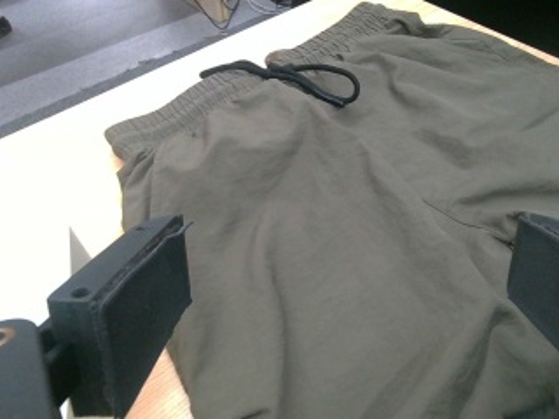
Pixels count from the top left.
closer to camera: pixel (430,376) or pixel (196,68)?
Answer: pixel (430,376)
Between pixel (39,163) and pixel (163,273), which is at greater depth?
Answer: pixel (39,163)
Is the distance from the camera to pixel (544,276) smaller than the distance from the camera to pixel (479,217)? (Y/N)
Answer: Y.
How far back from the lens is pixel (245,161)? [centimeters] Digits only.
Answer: 30.4
